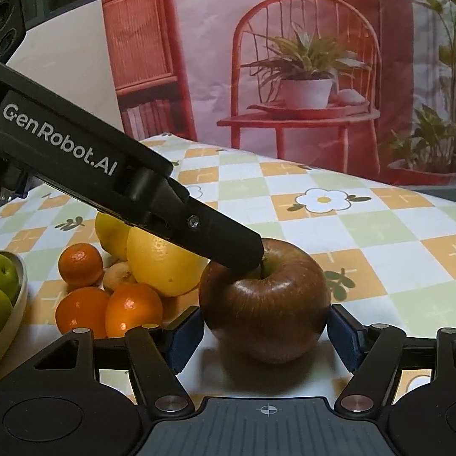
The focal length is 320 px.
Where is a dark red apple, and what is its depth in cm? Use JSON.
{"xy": [271, 314], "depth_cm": 11.6}
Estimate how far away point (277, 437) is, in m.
0.048
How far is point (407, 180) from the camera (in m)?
0.926
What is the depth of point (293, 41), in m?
0.692
